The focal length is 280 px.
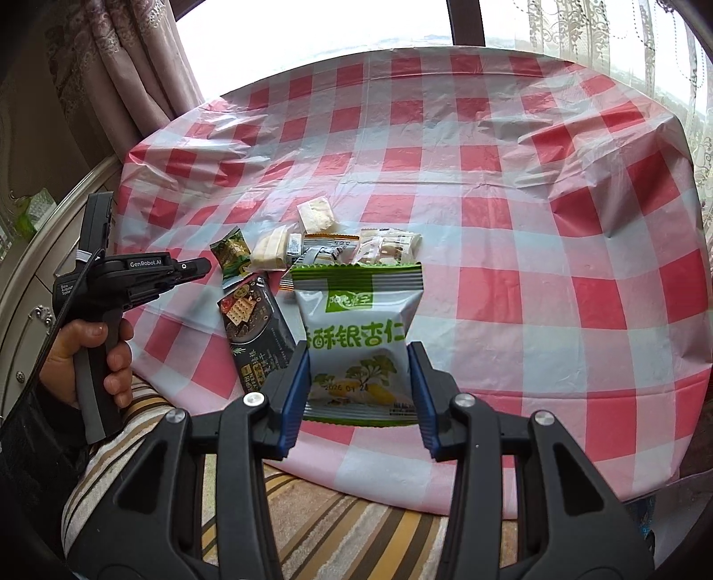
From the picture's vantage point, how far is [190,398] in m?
0.20

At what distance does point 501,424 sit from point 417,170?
34.1 centimetres

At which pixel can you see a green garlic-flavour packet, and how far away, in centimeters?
(234, 254), 28.7 centimeters

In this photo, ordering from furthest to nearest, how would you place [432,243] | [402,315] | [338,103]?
[338,103] > [432,243] > [402,315]

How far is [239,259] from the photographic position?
0.935ft

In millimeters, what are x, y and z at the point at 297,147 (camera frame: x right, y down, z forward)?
(-119, -244, 463)

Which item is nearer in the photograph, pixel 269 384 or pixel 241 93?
pixel 269 384

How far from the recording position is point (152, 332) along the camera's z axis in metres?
0.27

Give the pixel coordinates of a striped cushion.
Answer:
(339, 531)

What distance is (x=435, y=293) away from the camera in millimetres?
226

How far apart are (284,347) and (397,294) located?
0.13 m

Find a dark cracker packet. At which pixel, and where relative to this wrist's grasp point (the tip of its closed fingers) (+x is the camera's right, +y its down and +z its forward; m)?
(256, 326), offset (-0.092, 0.006, 0.094)

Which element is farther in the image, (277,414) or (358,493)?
(358,493)

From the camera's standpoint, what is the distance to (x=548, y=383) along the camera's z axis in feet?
0.50

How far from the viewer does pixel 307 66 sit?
0.45m

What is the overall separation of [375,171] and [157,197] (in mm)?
422

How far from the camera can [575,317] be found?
0.18m

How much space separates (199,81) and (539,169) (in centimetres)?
82.5

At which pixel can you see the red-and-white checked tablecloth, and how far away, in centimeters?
(490, 214), 27.1 centimeters

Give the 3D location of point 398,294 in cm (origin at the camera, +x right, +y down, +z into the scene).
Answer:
(1.5, 0.7, 11.4)

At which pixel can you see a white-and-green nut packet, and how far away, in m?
(357,330), 0.107 m

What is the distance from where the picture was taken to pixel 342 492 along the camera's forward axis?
136 millimetres
